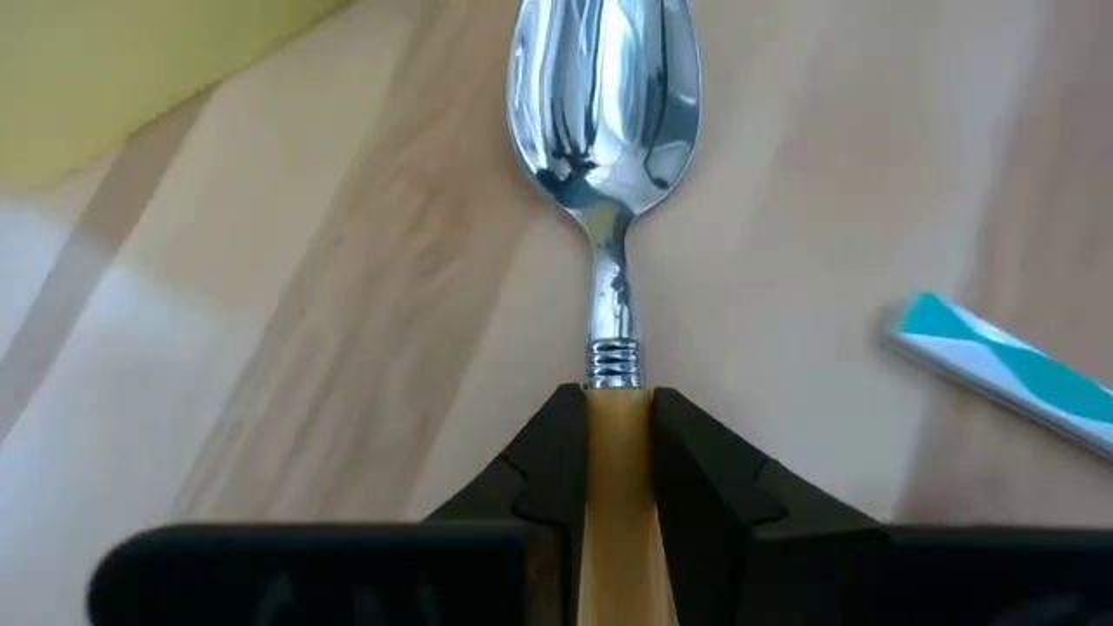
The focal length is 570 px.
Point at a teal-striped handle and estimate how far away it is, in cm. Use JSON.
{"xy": [1000, 374], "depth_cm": 9.0}
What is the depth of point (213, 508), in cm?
10.2
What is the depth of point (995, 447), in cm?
9.4
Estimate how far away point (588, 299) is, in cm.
10.1
